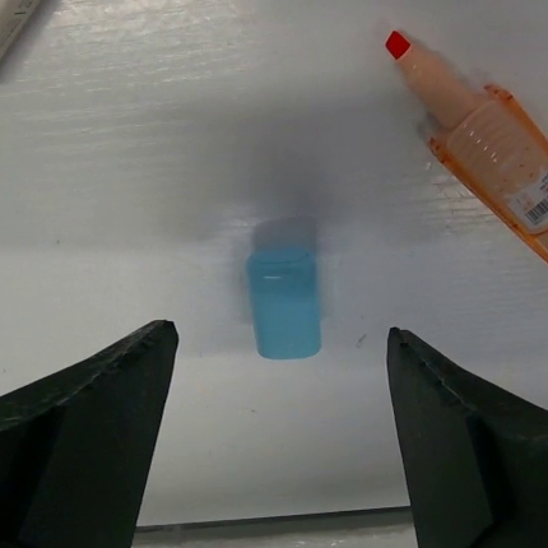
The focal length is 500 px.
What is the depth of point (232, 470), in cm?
23.8
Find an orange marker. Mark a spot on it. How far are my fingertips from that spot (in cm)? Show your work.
Where the fingertips would meet: pixel (277, 336), depth ≈ 14.9 cm
Orange marker: pixel (492, 147), depth ≈ 14.5 cm
Ahead = object depth − fingertip depth = 14.5 − 14.9 = -0.4 cm
Right of the fingertips ≈ 6.3 cm
Down from the fingertips ≈ -5.5 cm
Total distance = √(ahead² + right² + down²) = √((-0.4)² + 6.3² + (-5.5)²) = 8.4 cm
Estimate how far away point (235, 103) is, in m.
0.151
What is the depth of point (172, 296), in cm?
18.7
